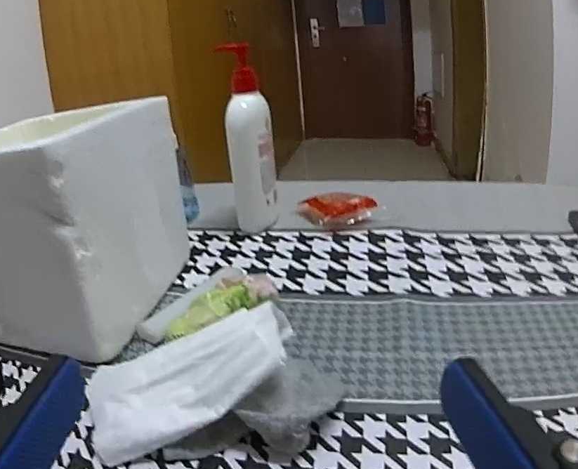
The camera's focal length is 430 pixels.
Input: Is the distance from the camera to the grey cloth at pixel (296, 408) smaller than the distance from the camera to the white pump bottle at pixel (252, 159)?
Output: Yes
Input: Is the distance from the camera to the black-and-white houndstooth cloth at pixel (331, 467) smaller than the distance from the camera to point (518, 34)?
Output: Yes
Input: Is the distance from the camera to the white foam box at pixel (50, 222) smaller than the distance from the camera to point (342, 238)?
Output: Yes
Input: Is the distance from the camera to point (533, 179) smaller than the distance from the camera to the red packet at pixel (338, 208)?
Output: No
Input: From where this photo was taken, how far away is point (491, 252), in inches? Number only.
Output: 15
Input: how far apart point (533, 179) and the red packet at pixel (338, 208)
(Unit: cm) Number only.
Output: 122
